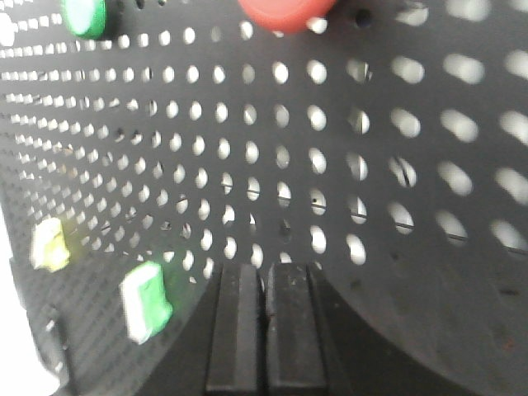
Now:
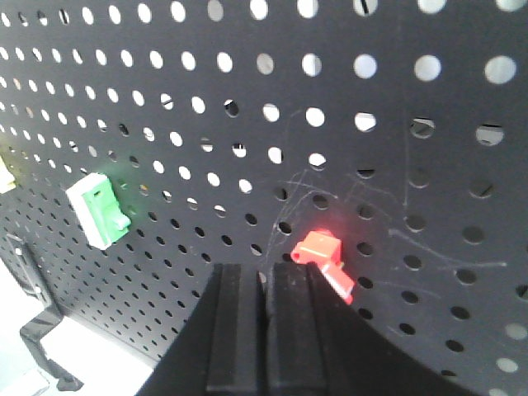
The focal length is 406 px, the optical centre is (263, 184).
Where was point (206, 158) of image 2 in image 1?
hidden
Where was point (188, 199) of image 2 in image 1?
hidden
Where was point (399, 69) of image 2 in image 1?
[426, 224]
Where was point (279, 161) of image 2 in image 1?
hidden
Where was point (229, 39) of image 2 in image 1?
[280, 177]
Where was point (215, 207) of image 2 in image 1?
hidden
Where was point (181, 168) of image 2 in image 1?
hidden
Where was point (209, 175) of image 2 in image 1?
hidden
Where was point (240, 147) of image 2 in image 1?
hidden
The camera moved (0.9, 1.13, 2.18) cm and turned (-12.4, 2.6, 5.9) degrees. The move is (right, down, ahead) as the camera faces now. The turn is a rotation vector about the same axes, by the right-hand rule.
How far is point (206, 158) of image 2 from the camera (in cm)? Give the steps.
In image 1: hidden, so can't triangulate
Depth ≈ 17.6 cm
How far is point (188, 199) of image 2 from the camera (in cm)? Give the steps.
In image 1: hidden, so can't triangulate
Depth ≈ 19.6 cm
